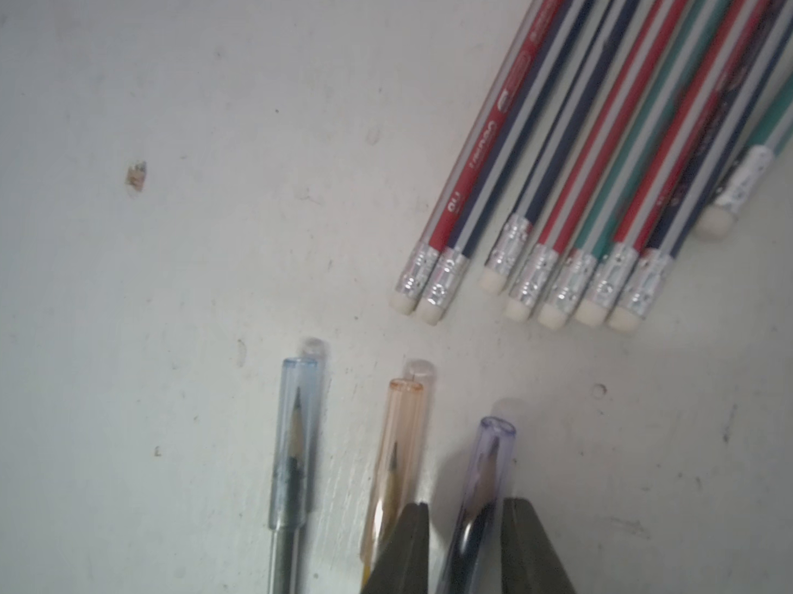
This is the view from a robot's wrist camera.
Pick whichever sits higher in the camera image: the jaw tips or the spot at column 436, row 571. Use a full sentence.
In the camera image, the jaw tips appear higher than the spot at column 436, row 571.
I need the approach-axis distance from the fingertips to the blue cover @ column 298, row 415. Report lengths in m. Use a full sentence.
Only counting the approach direction, the blue cover @ column 298, row 415 is forward of the fingertip plane by 0.027 m.
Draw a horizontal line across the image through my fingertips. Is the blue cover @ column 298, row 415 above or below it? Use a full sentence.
The blue cover @ column 298, row 415 appears above the fingertips in the image.
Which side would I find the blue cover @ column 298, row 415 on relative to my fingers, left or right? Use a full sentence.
The blue cover @ column 298, row 415 lies to the gripper's left.
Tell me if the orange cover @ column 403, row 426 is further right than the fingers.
No.
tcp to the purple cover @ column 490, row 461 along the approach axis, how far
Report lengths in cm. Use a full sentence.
For the fingertips to be even with the purple cover @ column 490, row 461, the arm must advance 0.8 cm.
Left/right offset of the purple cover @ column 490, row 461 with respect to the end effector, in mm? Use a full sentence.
The horizontal offset in the image from the tool tip to the purple cover @ column 490, row 461 is 11 mm right.
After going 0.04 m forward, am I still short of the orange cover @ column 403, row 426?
No.
